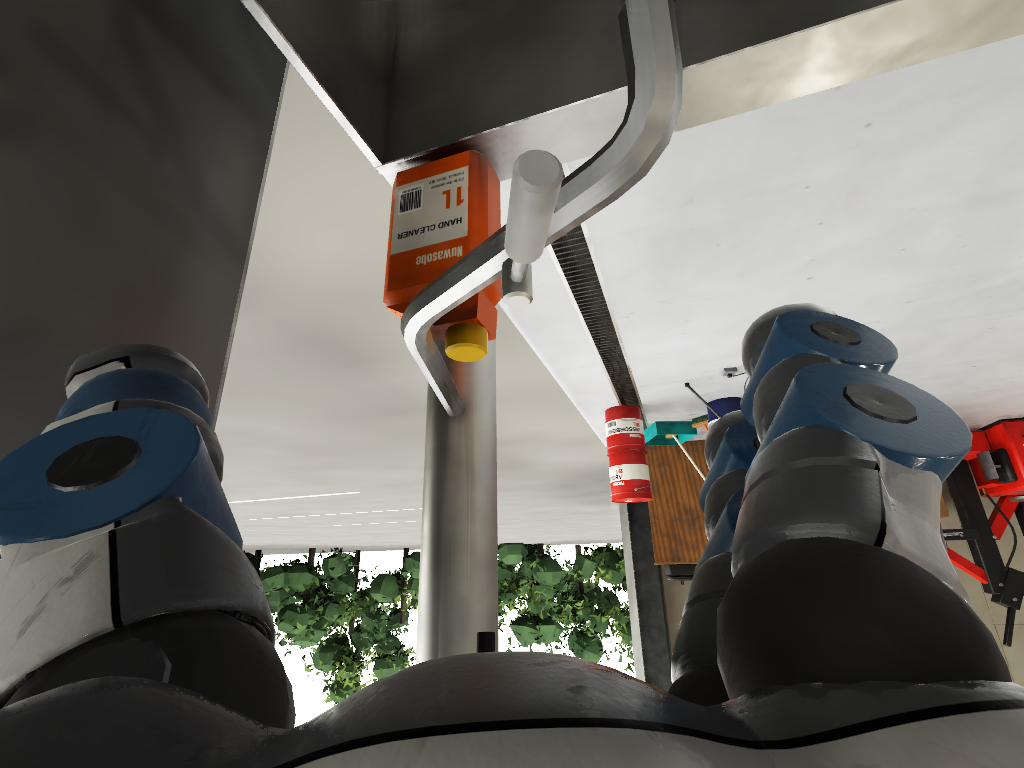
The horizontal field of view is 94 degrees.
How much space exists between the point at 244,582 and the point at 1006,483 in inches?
249.39

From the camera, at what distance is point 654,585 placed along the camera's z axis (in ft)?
18.520

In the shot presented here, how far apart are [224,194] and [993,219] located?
8.045 ft

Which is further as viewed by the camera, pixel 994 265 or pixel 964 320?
pixel 964 320

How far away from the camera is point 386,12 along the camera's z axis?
487mm

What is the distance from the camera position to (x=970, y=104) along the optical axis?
1301 mm

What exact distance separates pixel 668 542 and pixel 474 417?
4659mm

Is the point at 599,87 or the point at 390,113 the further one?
the point at 390,113

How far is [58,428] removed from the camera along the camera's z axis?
7.4 centimetres

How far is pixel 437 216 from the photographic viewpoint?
1.297ft

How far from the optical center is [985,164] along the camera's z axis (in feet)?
4.930

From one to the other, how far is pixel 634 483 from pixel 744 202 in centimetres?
230.8

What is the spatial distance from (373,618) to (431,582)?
1281.34 inches

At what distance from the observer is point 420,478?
21.889ft

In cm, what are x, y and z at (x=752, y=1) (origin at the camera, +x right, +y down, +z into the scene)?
(18.0, -28.6, 35.7)

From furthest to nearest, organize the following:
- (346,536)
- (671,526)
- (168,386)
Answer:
1. (346,536)
2. (671,526)
3. (168,386)

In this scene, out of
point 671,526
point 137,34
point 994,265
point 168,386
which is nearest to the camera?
point 168,386

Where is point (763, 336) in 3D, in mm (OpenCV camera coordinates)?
(54, -10, 102)

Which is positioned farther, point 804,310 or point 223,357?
point 223,357

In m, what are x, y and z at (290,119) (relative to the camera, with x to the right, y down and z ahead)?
(-0.603, -0.720, 1.301)

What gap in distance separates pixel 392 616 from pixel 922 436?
1321.95 inches

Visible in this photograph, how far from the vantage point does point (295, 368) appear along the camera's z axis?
291.8 centimetres

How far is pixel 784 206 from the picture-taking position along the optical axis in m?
1.663
